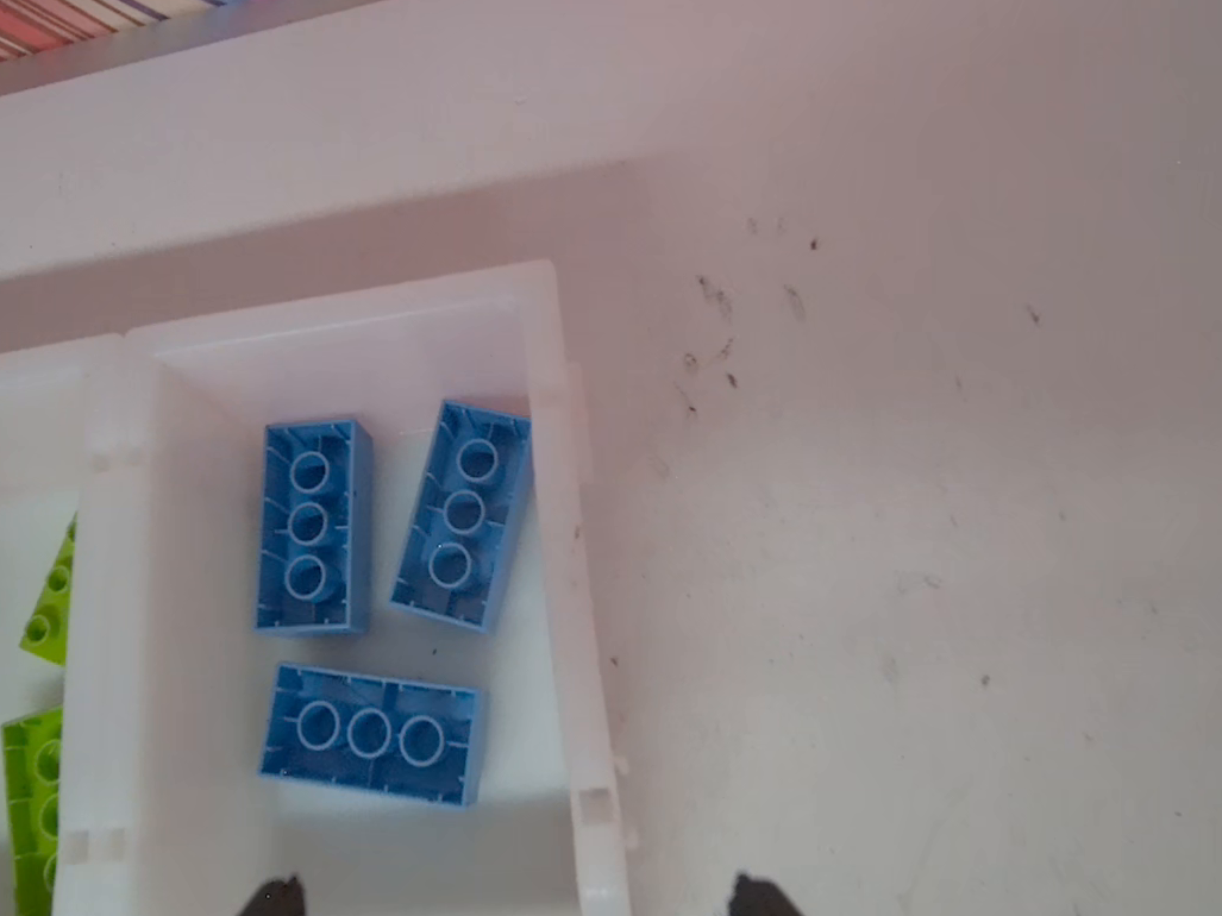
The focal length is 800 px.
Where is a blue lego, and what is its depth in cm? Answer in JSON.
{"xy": [380, 734], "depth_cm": 24.2}
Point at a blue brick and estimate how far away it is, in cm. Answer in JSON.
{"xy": [459, 551], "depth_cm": 24.7}
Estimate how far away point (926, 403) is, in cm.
25.9
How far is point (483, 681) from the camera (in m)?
0.256
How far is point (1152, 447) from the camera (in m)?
0.244
